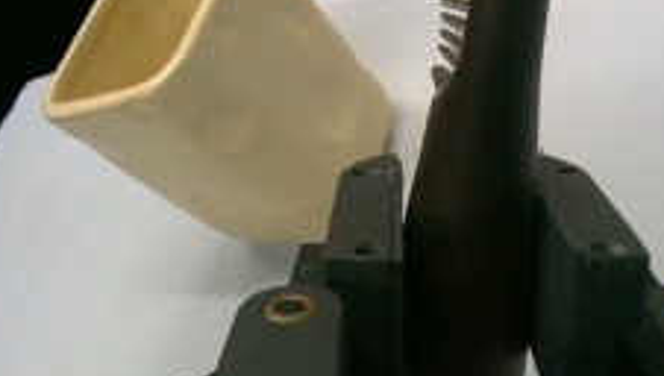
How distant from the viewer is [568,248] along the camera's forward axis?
0.076m

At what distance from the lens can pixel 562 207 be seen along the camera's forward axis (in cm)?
8.5

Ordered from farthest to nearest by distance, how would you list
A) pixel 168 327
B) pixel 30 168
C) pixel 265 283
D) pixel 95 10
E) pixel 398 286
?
pixel 30 168
pixel 168 327
pixel 265 283
pixel 95 10
pixel 398 286

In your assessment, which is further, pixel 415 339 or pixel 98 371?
pixel 98 371

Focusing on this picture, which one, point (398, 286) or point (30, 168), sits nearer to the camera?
point (398, 286)

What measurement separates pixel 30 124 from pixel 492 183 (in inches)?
21.60

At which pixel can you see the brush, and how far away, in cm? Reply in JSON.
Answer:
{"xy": [474, 236], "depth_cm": 8.7}

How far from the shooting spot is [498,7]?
8.1cm

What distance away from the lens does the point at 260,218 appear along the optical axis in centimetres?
27.4

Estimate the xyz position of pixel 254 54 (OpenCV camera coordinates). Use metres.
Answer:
(-0.026, -0.046, 0.229)

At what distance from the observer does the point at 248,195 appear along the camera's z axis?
253mm

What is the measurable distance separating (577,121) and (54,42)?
124.0cm

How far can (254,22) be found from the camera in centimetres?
23.0

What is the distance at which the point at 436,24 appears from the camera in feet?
1.070

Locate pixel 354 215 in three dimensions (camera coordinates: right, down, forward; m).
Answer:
(0.003, 0.004, 0.091)

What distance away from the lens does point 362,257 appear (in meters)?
0.079

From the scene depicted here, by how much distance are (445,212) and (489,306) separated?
15 millimetres

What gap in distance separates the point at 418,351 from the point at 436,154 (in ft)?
0.094
